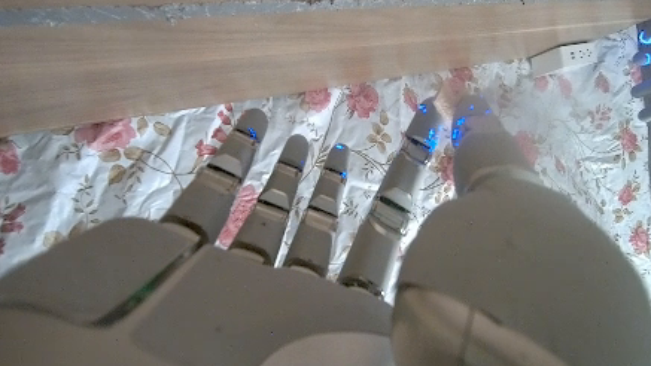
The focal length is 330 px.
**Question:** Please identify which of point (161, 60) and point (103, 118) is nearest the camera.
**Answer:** Point (161, 60)

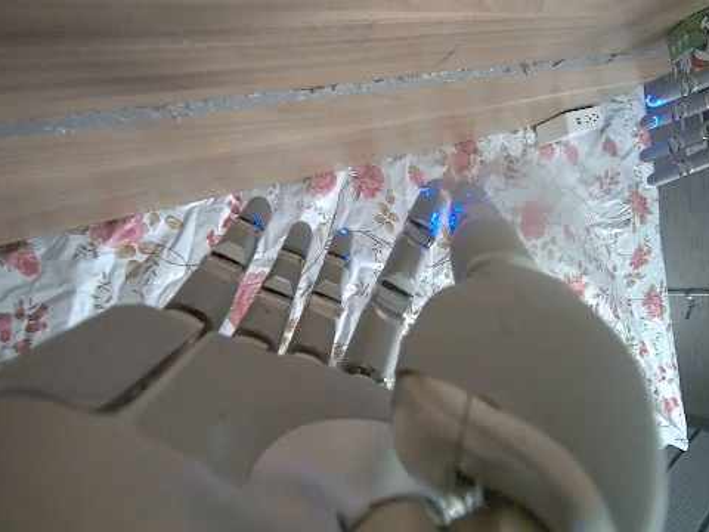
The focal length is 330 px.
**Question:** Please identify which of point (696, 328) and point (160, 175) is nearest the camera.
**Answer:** Point (160, 175)

